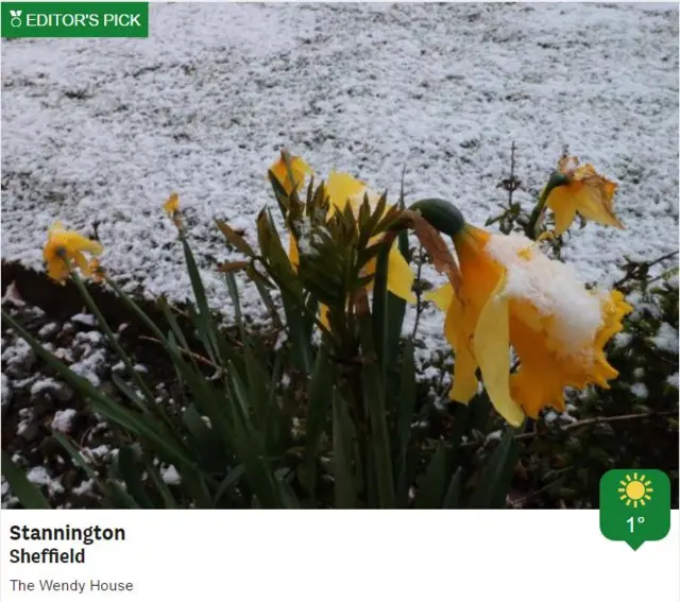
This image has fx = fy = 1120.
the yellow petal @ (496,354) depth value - 12.7 in
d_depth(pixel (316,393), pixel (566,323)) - 3.8 in
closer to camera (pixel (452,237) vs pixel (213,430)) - Pixel (452,237)
